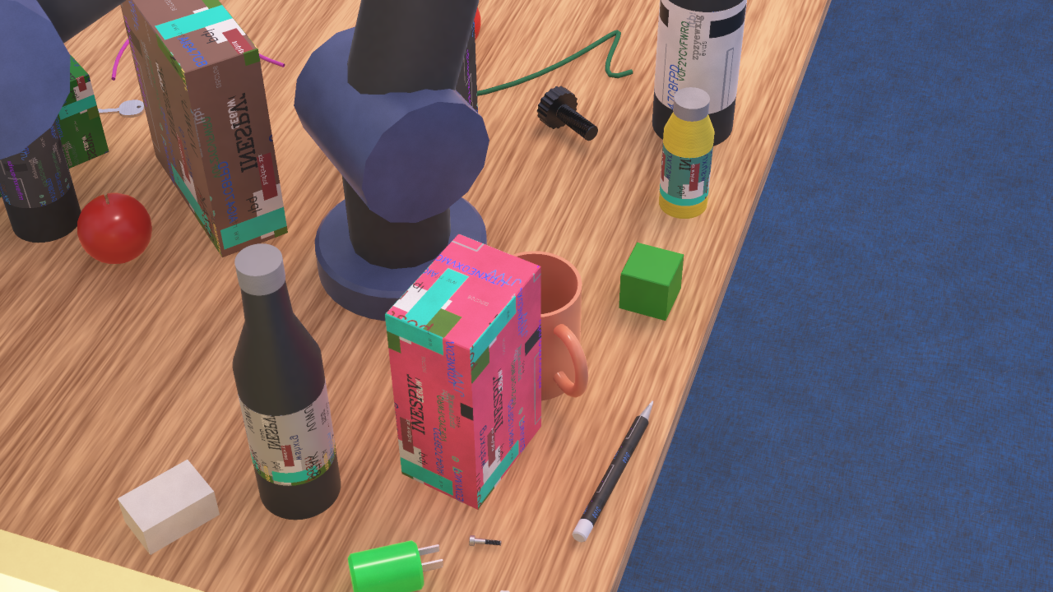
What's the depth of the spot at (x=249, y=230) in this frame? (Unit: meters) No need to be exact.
In camera coordinates, the spot at (x=249, y=230) has a depth of 1.3 m.

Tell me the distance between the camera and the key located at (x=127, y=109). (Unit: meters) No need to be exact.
The key located at (x=127, y=109) is at a depth of 1.4 m.

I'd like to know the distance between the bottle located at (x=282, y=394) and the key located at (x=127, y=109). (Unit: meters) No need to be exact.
The actual distance between the bottle located at (x=282, y=394) and the key located at (x=127, y=109) is close to 0.5 m.

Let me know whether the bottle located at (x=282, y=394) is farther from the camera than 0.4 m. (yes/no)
Yes.

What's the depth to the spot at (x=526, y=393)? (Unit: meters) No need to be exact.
The camera is separated from the spot at (x=526, y=393) by 1.1 m.

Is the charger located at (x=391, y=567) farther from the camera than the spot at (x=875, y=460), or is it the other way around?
When the charger located at (x=391, y=567) and the spot at (x=875, y=460) are compared by camera distance, the farther is the spot at (x=875, y=460).

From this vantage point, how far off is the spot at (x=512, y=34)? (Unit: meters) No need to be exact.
The distance from the camera to the spot at (x=512, y=34) comes out to 1.5 m.

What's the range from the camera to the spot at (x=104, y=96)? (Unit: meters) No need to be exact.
From the viewpoint of this photo, the spot at (x=104, y=96) is 1.5 m away.

